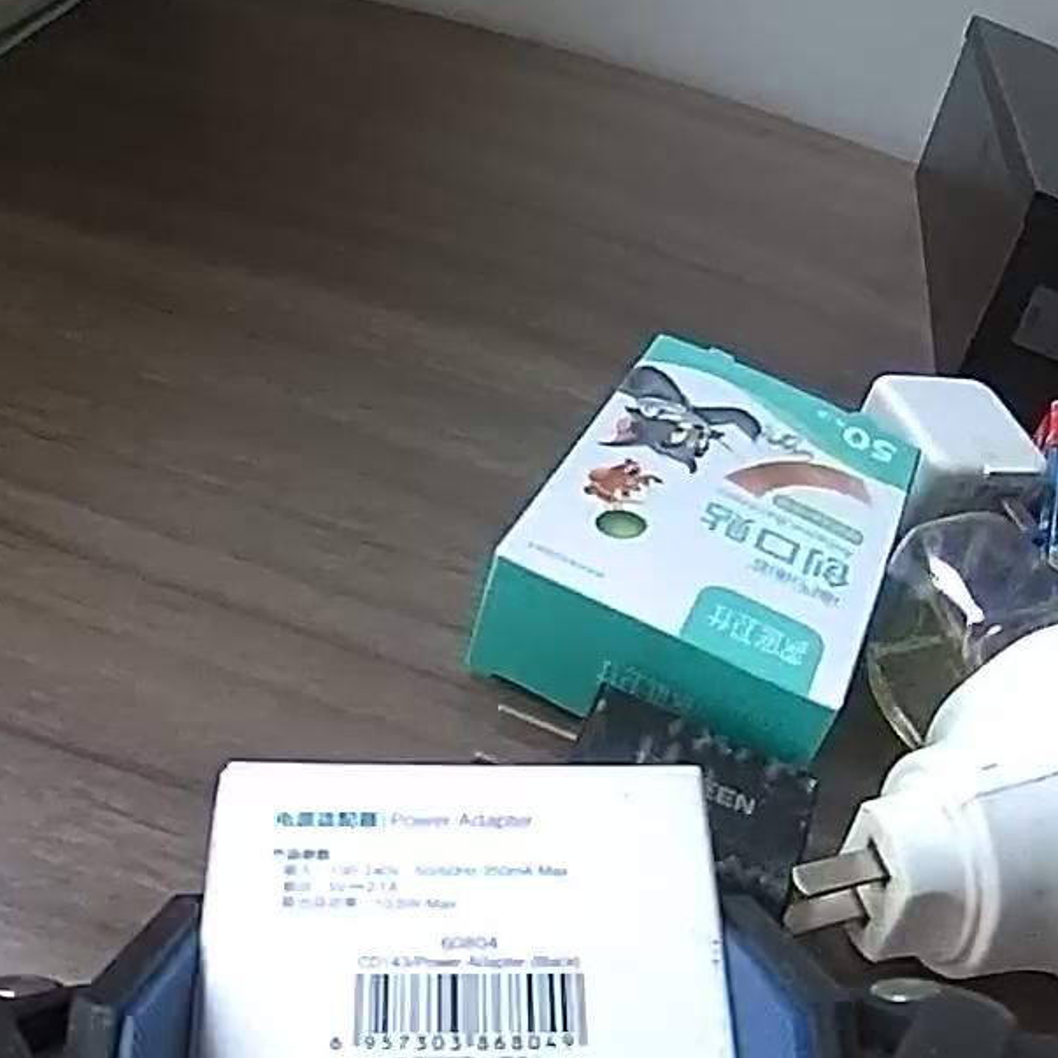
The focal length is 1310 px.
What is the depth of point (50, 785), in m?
0.223
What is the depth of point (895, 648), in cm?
25.9
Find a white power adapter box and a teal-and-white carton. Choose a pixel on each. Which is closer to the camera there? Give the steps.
White power adapter box: pixel (465, 1025), depth ≈ 13.0 cm
Teal-and-white carton: pixel (699, 558), depth ≈ 25.1 cm
Depths: 13.0 < 25.1
Answer: white power adapter box
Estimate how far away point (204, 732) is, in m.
0.237
